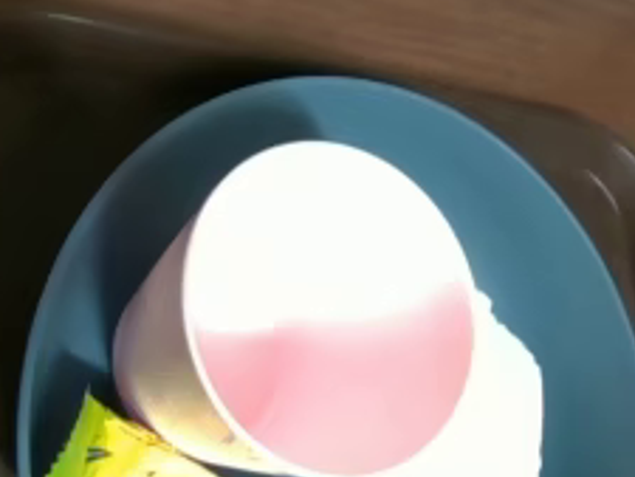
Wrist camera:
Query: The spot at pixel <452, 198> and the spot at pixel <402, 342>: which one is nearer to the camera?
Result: The spot at pixel <402, 342>.
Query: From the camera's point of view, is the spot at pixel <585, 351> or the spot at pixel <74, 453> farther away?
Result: The spot at pixel <585, 351>.
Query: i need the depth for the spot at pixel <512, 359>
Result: 0.302 m.
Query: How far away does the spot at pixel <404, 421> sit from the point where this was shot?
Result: 0.206 m.
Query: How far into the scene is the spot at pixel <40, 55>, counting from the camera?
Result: 0.277 m.
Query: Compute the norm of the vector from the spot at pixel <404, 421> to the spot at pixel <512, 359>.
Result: 0.107 m.
